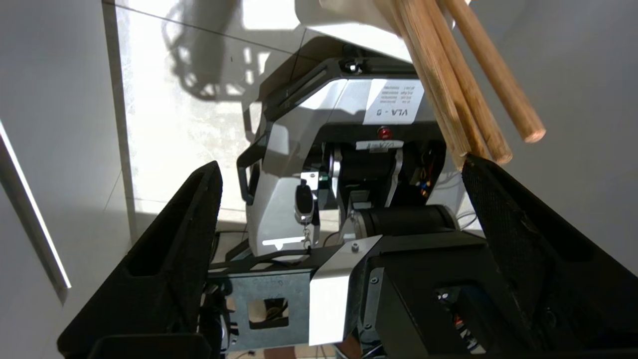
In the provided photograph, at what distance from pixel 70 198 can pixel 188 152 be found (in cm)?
38.5

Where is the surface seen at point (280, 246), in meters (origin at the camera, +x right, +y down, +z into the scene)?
(-0.099, 0.167, 0.865)

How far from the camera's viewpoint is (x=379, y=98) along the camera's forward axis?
570 millimetres

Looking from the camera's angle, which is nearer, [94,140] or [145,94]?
[94,140]

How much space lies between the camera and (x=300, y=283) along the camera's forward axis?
1.352 ft

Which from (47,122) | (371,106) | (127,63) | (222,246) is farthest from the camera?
(222,246)

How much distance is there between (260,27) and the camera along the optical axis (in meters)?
0.706

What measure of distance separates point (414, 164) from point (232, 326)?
1.835ft

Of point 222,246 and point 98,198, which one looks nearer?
point 98,198

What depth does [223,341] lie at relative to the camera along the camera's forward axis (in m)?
0.416

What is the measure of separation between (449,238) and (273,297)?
26.2cm

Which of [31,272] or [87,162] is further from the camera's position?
[87,162]

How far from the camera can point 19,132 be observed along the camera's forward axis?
381mm

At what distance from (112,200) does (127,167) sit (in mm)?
124

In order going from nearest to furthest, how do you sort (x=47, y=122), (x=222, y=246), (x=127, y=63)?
(x=47, y=122) → (x=127, y=63) → (x=222, y=246)

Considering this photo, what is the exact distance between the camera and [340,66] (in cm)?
56.4

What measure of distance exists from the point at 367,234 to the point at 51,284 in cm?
51.0

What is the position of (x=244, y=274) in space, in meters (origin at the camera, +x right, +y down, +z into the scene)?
(-0.090, 0.113, 0.401)

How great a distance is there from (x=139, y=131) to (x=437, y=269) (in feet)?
2.586

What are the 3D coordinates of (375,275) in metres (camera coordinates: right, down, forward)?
(0.076, 0.120, 0.423)

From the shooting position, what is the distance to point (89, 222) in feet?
2.131

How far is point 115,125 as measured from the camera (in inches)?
29.36

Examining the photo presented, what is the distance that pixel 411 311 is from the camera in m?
0.367
